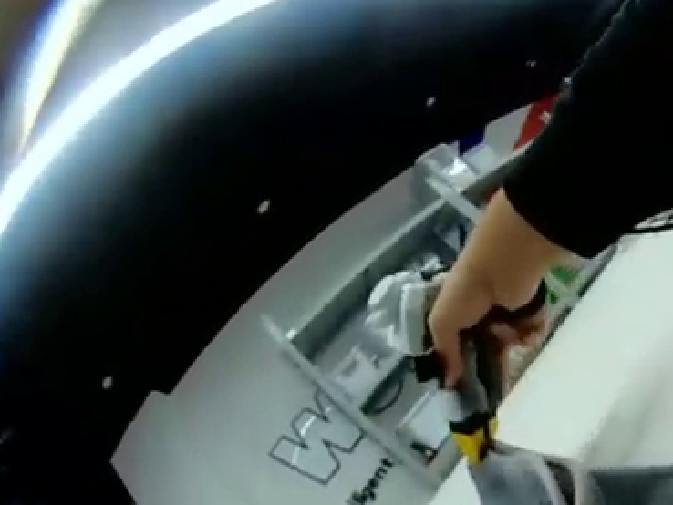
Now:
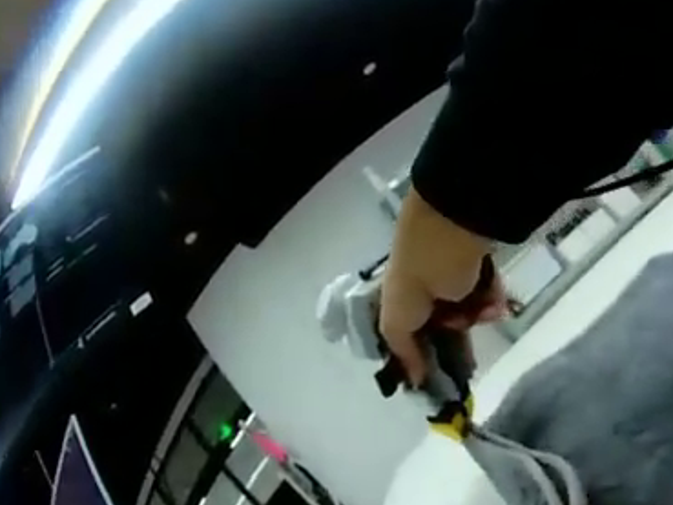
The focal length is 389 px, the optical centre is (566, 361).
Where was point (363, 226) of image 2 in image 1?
[269, 376]
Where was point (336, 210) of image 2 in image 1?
[243, 357]
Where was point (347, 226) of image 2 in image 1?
[255, 375]
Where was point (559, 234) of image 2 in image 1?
hidden
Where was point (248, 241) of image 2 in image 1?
[162, 388]
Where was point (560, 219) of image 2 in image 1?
hidden
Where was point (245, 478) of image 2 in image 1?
out of view
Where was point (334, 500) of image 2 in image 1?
out of view
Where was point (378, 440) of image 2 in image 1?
out of view
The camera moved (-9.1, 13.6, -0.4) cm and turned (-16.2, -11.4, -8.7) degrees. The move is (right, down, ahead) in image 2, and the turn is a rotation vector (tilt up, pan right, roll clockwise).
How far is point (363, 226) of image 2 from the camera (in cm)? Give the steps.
Match in image 1: (269, 376)
Lens distortion: too large to triangulate
Estimated depth ≈ 238.8 cm
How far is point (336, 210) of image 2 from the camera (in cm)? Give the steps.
Match in image 1: (243, 357)
Lens distortion: too large to triangulate
Estimated depth ≈ 231.0 cm
